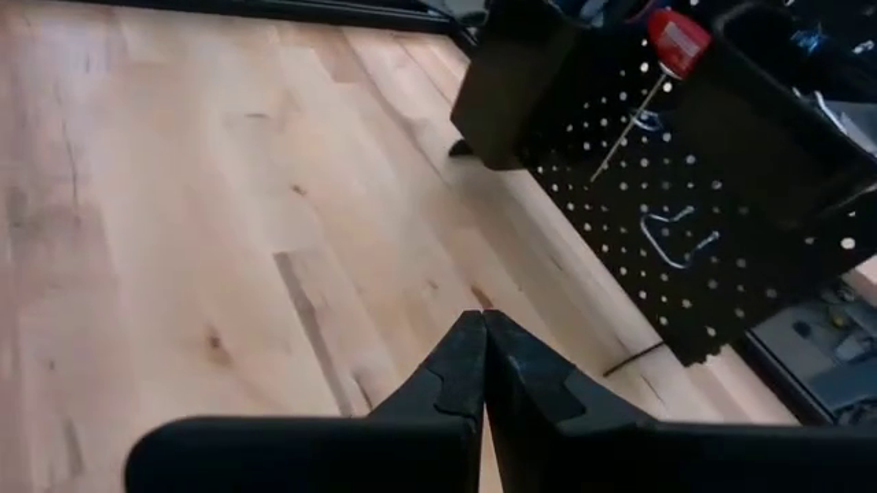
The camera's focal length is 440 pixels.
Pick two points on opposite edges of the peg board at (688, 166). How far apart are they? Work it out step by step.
Real span ~ 20.5 cm
Edge pixels: (604, 61), (796, 300)
Span in pixels = sqrt((796 - 604)**2 + (300 - 61)**2) = 307 px
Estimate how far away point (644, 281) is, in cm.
36.4
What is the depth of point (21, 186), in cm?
27.6
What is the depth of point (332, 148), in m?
0.402
